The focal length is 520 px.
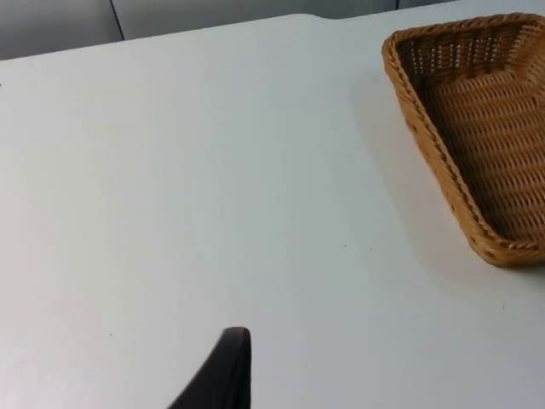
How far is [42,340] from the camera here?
43.2cm

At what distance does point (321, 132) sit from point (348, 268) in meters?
0.17

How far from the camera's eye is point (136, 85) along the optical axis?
627 mm

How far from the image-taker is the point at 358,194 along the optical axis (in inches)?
20.15

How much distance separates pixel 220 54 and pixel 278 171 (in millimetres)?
211

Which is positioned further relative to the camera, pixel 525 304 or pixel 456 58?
pixel 456 58

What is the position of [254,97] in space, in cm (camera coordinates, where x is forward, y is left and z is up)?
(60.4, 2.5, 13.4)

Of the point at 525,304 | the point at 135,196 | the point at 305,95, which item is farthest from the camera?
the point at 305,95

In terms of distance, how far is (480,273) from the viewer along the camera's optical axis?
0.45m

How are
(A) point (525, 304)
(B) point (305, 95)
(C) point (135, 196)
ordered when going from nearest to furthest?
(A) point (525, 304) < (C) point (135, 196) < (B) point (305, 95)

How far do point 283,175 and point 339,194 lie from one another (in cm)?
6.1

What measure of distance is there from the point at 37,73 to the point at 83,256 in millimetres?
294

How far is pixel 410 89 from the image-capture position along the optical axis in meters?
0.51

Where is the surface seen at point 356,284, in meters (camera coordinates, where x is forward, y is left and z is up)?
(0.452, -0.070, -0.061)

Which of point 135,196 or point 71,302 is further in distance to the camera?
point 135,196

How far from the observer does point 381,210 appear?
0.50 m

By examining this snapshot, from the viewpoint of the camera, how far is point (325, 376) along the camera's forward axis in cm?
40.6

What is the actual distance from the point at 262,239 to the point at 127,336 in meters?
0.14

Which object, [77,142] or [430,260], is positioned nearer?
[430,260]

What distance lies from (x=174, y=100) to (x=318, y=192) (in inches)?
8.51

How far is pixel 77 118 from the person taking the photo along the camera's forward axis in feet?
1.96

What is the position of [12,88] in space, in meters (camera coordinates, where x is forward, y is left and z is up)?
(0.634, 0.317, 0.151)

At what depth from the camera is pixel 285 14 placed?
74.5cm
